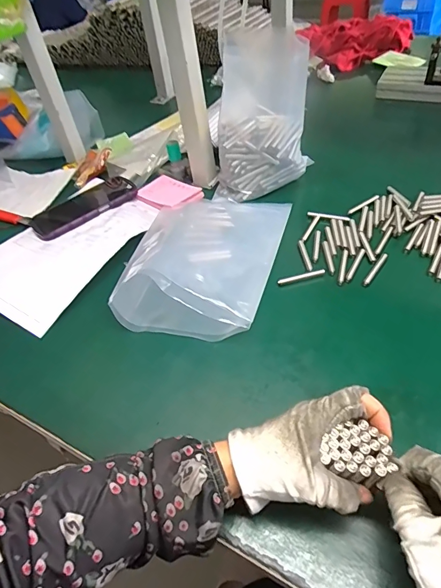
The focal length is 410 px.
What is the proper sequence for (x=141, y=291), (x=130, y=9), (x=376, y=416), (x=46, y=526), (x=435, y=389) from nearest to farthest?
(x=46, y=526)
(x=376, y=416)
(x=435, y=389)
(x=141, y=291)
(x=130, y=9)

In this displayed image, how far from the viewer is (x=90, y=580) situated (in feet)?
0.90

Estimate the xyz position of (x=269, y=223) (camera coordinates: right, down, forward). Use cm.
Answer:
(6.9, -10.0, 57.7)

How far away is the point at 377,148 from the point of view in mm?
769

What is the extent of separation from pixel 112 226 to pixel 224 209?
16.8 cm

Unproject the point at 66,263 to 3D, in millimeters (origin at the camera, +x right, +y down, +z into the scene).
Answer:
(-218, -43, 578)

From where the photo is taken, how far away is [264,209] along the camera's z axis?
60.6 centimetres

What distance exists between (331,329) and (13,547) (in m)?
0.34

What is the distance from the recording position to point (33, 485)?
0.925 ft

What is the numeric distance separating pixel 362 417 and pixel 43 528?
0.23 metres

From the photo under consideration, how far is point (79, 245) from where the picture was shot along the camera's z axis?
0.58 meters

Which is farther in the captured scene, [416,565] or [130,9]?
[130,9]

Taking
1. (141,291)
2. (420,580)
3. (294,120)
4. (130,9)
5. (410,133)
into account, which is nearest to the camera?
(420,580)

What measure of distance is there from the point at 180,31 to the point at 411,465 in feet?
1.78

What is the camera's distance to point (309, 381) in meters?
0.40

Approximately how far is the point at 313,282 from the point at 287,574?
0.30 metres

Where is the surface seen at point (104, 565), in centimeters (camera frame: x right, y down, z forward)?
(-7.9, 18.4, 27.5)

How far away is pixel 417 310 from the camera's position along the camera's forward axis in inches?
17.64

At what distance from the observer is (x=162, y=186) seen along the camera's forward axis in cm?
68.8

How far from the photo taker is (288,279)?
1.635ft

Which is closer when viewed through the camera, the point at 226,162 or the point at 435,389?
the point at 435,389

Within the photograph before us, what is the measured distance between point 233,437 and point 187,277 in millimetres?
190

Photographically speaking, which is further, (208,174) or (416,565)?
(208,174)
